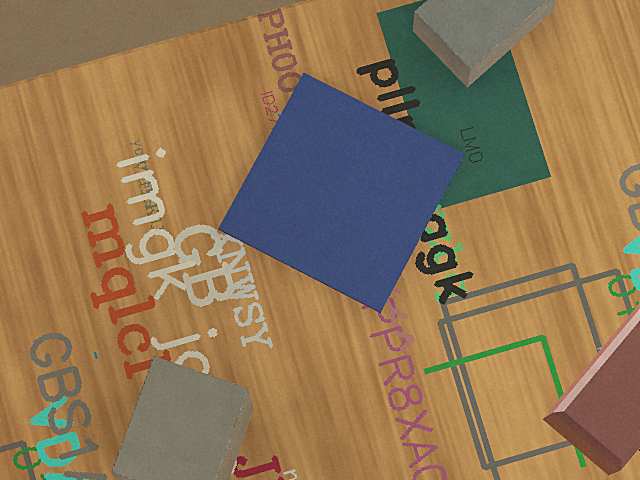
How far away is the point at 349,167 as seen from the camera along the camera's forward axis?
1.10 meters

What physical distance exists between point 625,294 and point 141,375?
0.21 meters

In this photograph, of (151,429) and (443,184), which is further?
(443,184)

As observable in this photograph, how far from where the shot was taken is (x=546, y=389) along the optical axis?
107.8 centimetres

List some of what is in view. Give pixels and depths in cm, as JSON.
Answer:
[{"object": "tile", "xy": [341, 192], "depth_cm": 109.5}]

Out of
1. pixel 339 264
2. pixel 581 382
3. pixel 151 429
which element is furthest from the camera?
pixel 339 264

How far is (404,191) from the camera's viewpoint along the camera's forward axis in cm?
109.4

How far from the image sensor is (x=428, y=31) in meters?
1.09

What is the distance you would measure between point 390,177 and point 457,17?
0.07 m

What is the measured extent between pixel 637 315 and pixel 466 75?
0.38 meters

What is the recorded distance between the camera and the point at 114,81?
3.636 feet

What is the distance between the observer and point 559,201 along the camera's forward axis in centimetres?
109.5

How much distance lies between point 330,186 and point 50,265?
0.12m

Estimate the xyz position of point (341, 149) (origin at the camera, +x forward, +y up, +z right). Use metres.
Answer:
(1.099, 0.039, 0.009)

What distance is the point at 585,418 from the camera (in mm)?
720

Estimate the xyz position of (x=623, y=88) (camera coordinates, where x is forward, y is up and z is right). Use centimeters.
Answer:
(110.6, 6.5, 13.1)

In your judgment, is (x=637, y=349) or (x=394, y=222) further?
(x=394, y=222)

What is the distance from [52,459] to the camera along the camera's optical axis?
1074 mm
